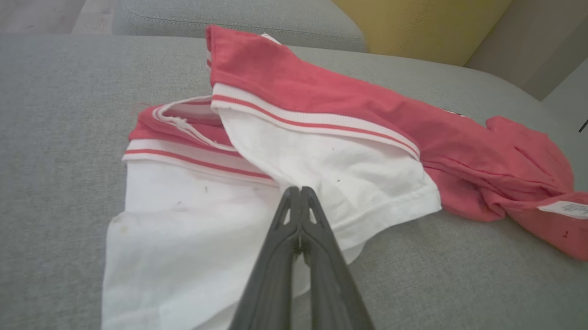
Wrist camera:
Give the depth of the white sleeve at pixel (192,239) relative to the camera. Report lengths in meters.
0.116

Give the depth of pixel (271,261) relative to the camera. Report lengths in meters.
0.067

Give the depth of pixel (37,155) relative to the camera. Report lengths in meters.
0.141

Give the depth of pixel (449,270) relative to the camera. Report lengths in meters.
0.153

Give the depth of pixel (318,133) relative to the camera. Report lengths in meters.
0.165

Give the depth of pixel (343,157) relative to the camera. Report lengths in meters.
0.158

